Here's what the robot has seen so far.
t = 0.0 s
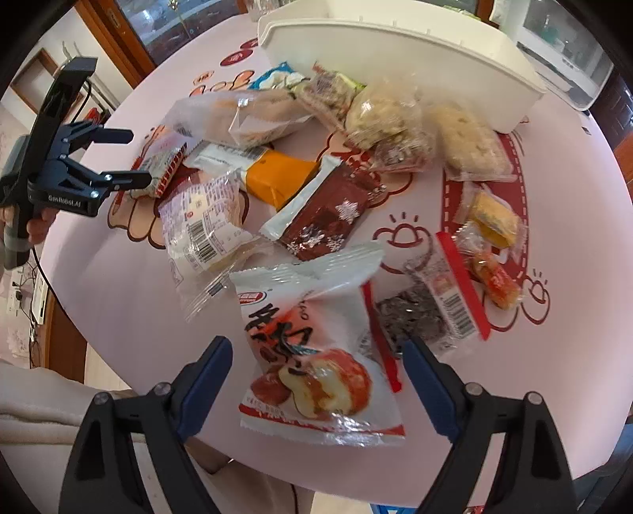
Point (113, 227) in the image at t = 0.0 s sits 8 in from the camera.
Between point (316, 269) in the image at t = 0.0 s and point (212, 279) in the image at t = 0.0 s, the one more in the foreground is point (316, 269) in the image at t = 0.0 s.
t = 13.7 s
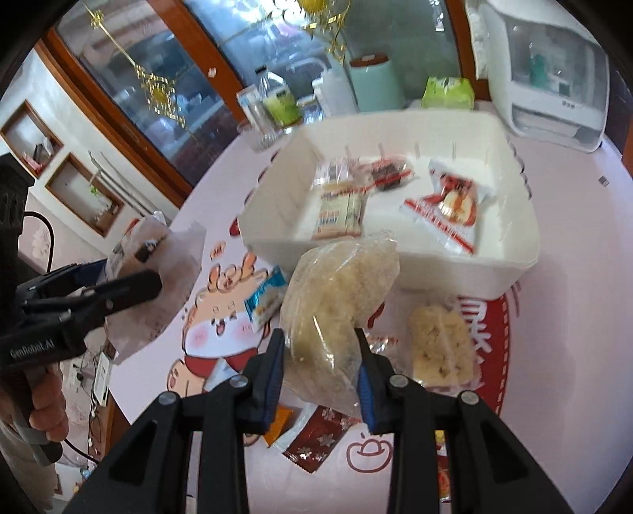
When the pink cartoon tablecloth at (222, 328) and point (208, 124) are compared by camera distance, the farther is point (208, 124).
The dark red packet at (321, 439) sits 8 in from the camera.
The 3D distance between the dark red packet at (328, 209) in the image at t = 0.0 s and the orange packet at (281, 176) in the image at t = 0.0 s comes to 2 in.
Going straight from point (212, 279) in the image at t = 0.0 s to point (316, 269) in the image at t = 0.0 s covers 3 in.
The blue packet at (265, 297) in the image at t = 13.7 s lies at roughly 11 in from the camera.
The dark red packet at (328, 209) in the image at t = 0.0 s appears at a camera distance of 6 in.
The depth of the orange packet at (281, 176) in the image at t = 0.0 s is 7 in.
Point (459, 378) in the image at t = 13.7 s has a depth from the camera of 6 in.
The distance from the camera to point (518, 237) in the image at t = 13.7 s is 7 in.
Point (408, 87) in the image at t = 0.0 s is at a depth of 6 in.
